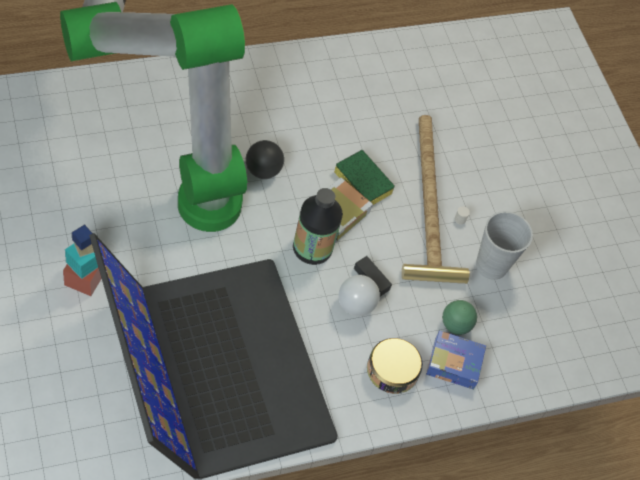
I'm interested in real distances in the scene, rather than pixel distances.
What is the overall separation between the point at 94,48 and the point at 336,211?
466 millimetres

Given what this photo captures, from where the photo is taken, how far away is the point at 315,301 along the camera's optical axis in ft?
6.364

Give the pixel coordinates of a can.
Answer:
(394, 365)

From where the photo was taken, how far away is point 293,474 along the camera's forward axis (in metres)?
2.626

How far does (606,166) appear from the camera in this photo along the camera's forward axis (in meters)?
2.175

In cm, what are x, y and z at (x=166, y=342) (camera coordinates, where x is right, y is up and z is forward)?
(-23.9, -16.0, 185.0)

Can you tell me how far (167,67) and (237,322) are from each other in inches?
21.23

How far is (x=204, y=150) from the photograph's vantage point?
1.861 meters

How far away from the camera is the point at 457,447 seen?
8.908 feet

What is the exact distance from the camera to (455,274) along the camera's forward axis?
197.5 centimetres

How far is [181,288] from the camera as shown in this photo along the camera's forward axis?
6.249 ft

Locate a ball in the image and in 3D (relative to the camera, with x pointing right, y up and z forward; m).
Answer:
(459, 317), at (0.223, -0.124, 1.900)

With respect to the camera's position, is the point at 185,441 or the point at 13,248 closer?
the point at 185,441

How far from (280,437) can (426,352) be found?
0.288 meters

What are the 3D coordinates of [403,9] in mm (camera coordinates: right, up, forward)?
(240, 663, 3418)

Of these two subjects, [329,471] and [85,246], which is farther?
[329,471]

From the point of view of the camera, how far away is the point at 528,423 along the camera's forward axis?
2.772 meters

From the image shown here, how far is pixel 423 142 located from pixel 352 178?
160mm

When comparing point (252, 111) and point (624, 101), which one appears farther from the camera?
point (624, 101)
